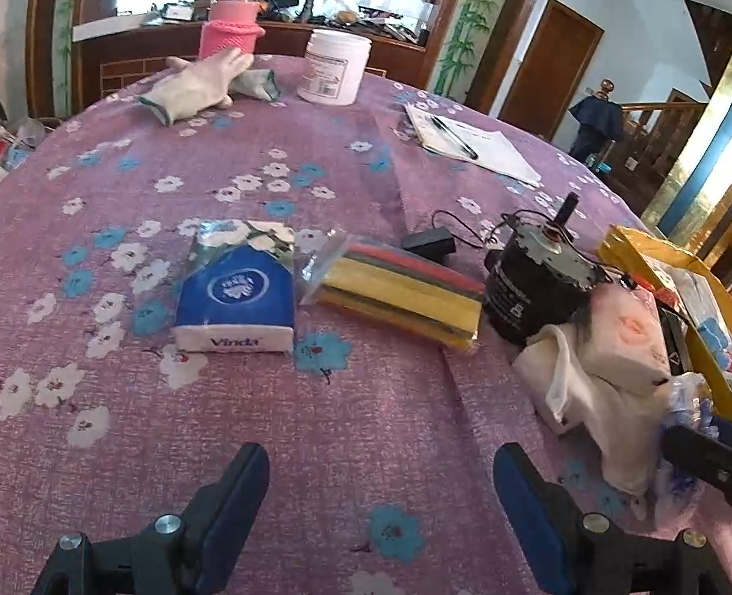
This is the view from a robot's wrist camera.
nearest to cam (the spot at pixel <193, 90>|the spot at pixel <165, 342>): the spot at pixel <165, 342>
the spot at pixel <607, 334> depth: 16.2 cm
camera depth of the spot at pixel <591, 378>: 15.9 cm
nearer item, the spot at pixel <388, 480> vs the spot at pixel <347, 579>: the spot at pixel <347, 579>
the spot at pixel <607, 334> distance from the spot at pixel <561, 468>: 7.3 cm
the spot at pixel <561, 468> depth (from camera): 15.0 cm
